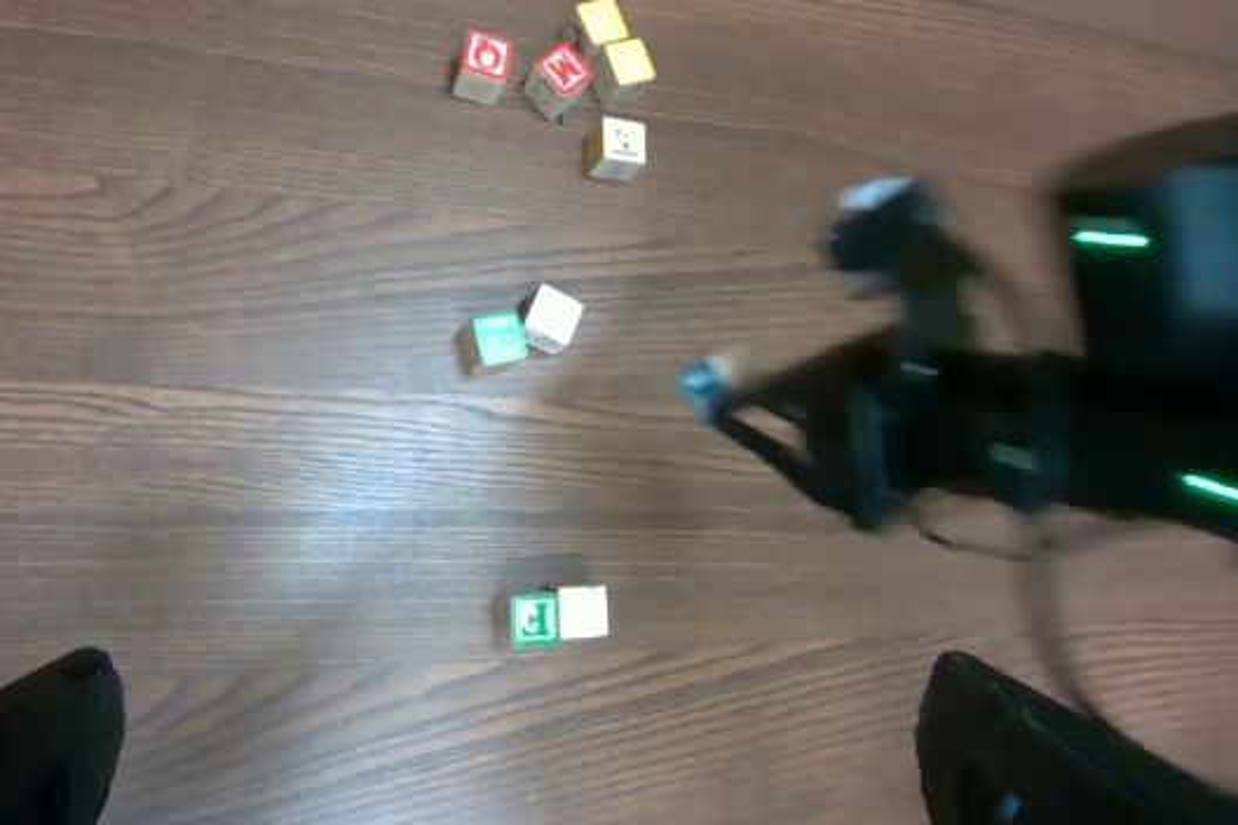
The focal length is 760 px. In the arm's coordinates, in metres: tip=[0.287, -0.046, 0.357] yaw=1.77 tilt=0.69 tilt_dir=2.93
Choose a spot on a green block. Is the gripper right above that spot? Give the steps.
Green block: at (535, 608)
Going straight down, the gripper lands at: (311, 580)
Error right in the picture ≈ 0.125 m
Error up in the picture ≈ -0.015 m
Picture right, in the arm's axes = (cos(yaw), sin(yaw)) = (cos(1.77), sin(1.77)) = (-0.198, 0.980)
Picture up, in the arm's axes = (-sin(yaw), cos(yaw)) = (-0.980, -0.198)
Move = error right × picture right + error up × picture up = 0.125 × (-0.198, 0.980) + (-0.015) × (-0.980, -0.198) = (-0.010, 0.125) m
New position = tip + move = (0.287, -0.046) + (-0.010, 0.125) = (0.277, 0.079) m
Length of the move = √((-0.010)² + 0.125²) = 0.125 m
Lined up (within 0.02 m)? 0.125 ≥ 0.02, so no
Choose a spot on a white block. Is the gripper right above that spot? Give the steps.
White block: at (582, 598)
Going straight down, the gripper lands at: (311, 580)
Error right in the picture ≈ 0.155 m
Error up in the picture ≈ -0.010 m
Picture right, in the arm's axes = (cos(yaw), sin(yaw)) = (cos(1.77), sin(1.77)) = (-0.198, 0.980)
Picture up, in the arm's axes = (-sin(yaw), cos(yaw)) = (-0.980, -0.198)
Move = error right × picture right + error up × picture up = 0.155 × (-0.198, 0.980) + (-0.010) × (-0.980, -0.198) = (-0.021, 0.154) m
New position = tip + move = (0.287, -0.046) + (-0.021, 0.154) = (0.266, 0.108) m
Length of the move = √((-0.021)² + 0.154²) = 0.155 m
Lined up (within 0.02 m)? 0.155 ≥ 0.02, so no
